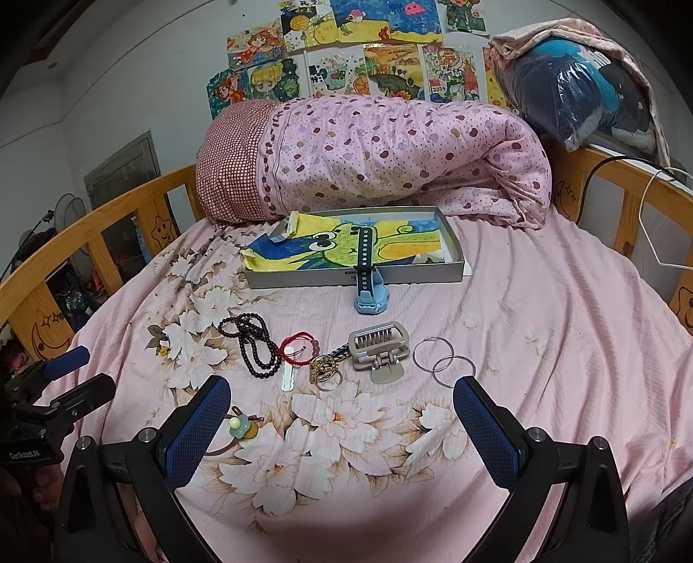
How far off is the spot at pixel [510, 153] from whoever took this picture (inches)? Digits only.
15.9

What's the z-distance of the spot at pixel [305, 443] from the camera (inches)? Digits only.
8.2

the depth at the spot at pixel [457, 198] (inches)? Digits only.
21.1

20 inches: is the spot at pixel [522, 296] farther than that from the camera?
no

Which would the camera see as farther away: the spot at pixel [422, 82] or the spot at pixel [413, 452]?
spot at pixel [422, 82]

